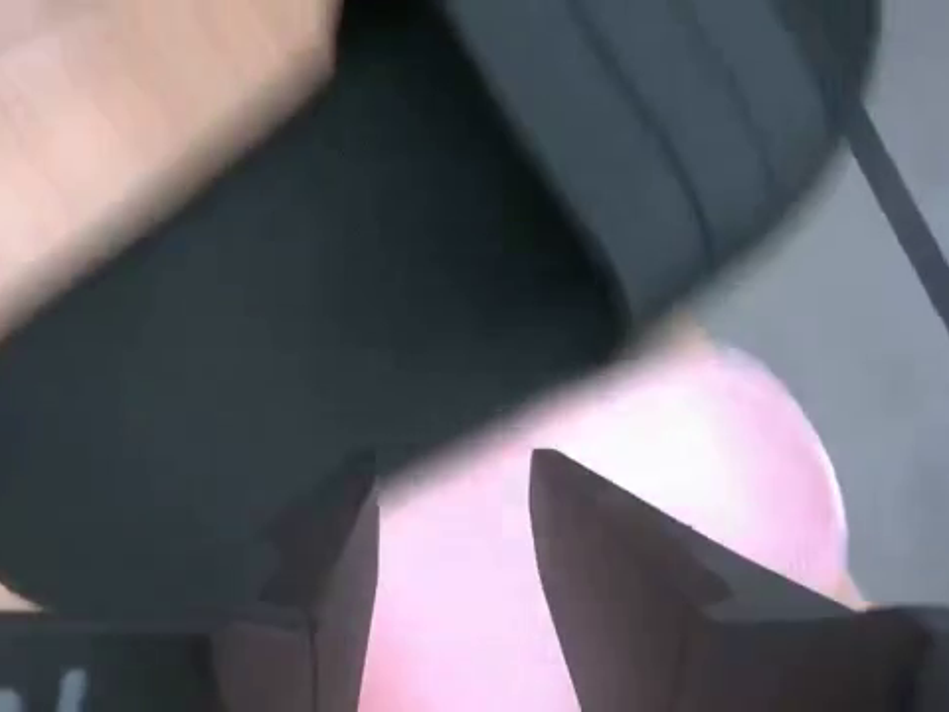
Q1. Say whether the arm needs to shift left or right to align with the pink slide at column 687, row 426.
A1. Right, judging by the image.

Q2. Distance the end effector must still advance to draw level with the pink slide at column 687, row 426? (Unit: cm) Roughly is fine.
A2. I'd say 4cm.

